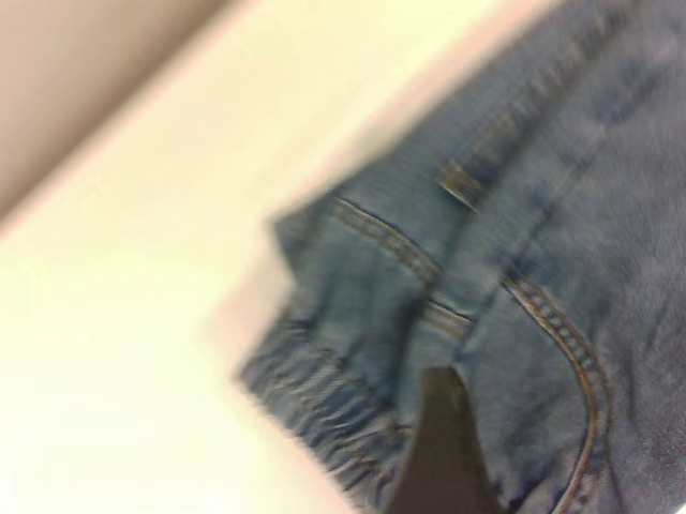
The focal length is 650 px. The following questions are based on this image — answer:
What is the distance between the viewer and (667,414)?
27.8cm

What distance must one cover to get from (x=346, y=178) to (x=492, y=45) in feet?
0.304

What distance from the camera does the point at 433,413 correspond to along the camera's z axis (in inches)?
4.19

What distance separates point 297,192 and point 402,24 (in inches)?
3.84

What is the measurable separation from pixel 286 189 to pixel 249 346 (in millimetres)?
85

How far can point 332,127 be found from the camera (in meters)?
0.333

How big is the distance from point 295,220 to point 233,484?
14.3 cm

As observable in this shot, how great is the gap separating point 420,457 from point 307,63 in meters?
0.279

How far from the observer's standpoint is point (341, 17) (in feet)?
1.095

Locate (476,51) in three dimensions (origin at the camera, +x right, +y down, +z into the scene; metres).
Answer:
(0.060, -0.100, 0.312)

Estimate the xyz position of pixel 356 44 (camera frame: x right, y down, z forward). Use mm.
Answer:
(3, -110, 331)

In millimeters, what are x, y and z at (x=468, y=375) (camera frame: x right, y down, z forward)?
(55, 51, 301)

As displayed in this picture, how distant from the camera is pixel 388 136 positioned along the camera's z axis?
1.062 ft

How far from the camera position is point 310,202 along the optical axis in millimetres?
335

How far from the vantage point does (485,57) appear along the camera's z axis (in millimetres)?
310

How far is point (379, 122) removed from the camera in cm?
32.5

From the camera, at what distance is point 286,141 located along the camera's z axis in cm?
34.1
